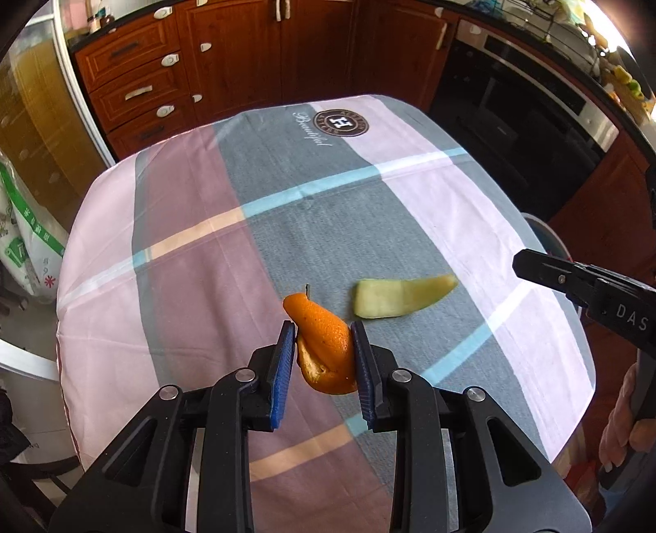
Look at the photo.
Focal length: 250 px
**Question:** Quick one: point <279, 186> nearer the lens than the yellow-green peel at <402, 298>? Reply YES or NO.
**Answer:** NO

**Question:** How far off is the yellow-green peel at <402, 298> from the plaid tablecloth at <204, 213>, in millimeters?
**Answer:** 205

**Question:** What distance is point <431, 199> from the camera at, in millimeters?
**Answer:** 264

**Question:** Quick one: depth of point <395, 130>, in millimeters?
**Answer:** 331

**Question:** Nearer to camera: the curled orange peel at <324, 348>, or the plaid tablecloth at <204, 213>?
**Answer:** curled orange peel

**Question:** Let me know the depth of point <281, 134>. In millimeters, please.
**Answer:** 305

